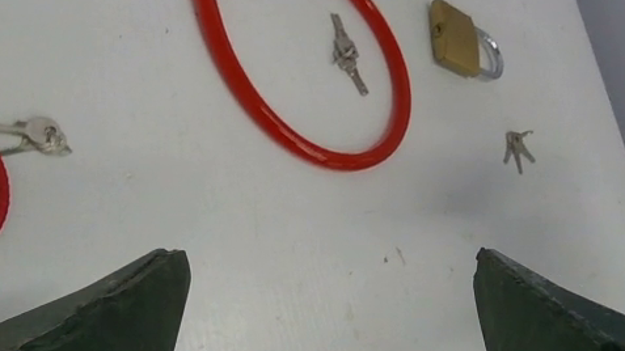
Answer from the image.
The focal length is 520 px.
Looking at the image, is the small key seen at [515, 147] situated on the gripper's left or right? Right
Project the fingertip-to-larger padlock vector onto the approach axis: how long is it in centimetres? About 34.0 cm
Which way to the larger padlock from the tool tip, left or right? Right
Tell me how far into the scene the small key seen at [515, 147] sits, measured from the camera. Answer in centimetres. About 52.1 cm
